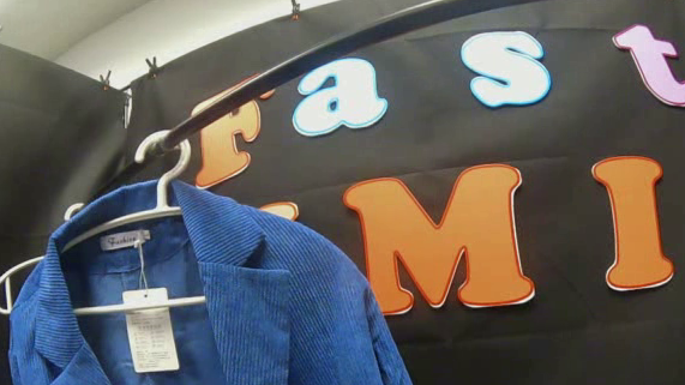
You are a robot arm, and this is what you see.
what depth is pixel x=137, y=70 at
50.5 inches
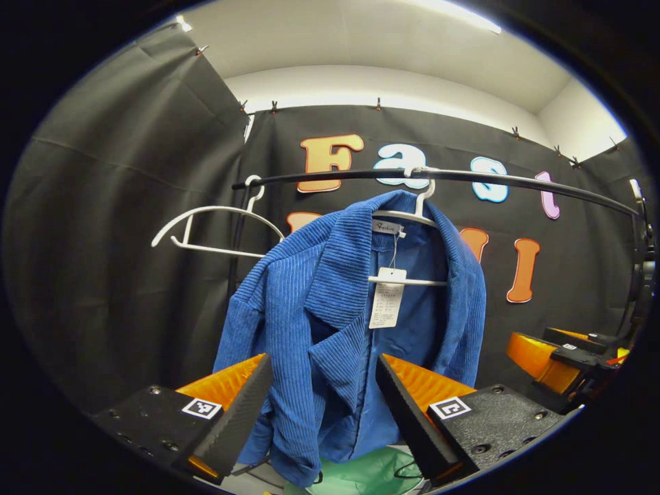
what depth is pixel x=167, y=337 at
21.8 inches
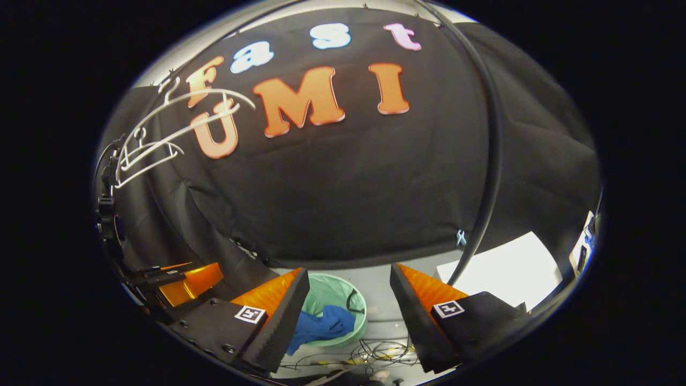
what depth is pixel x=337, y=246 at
45.5 inches
